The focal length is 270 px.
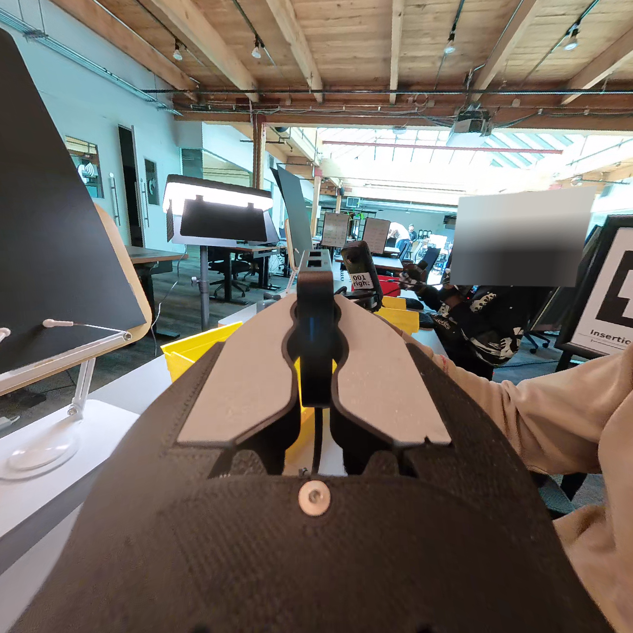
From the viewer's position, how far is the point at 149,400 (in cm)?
51.7

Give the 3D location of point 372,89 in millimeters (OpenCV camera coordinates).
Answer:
(929, -3773, 4414)

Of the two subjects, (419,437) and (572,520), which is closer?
(419,437)

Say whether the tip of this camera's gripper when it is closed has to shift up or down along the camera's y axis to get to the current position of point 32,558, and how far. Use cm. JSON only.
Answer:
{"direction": "down", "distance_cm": 25.5}

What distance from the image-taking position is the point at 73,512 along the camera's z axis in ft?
1.03

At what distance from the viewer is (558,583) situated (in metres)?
0.04

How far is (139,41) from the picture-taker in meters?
3.88

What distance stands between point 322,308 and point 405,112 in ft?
18.46

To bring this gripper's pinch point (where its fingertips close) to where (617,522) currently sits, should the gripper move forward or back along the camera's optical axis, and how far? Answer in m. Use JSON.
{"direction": "forward", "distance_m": 0.141}

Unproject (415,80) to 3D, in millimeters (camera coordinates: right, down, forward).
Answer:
(1547, -3682, 4146)

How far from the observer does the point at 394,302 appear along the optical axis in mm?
1082

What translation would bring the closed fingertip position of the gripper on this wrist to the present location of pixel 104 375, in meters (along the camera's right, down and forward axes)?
(-1.400, 0.397, 1.606)

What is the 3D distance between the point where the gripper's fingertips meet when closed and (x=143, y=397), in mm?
535

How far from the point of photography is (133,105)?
4482 mm

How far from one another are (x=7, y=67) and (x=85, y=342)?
0.39m

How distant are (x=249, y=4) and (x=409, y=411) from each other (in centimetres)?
479.2

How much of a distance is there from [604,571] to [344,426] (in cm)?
42.2

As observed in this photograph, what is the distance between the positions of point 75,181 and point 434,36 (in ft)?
15.17

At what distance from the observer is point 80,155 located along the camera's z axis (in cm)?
395.4

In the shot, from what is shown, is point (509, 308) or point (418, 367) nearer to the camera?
point (418, 367)

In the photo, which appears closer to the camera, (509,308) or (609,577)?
(609,577)

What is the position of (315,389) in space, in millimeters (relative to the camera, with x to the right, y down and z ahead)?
(-1, 32, 115)

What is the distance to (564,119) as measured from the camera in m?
3.89

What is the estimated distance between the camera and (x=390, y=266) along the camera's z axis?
7.946ft

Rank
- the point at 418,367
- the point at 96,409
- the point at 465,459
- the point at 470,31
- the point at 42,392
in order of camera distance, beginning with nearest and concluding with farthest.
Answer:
the point at 465,459 < the point at 418,367 < the point at 96,409 < the point at 42,392 < the point at 470,31

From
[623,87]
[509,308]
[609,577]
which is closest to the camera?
[609,577]

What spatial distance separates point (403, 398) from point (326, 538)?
0.04 m
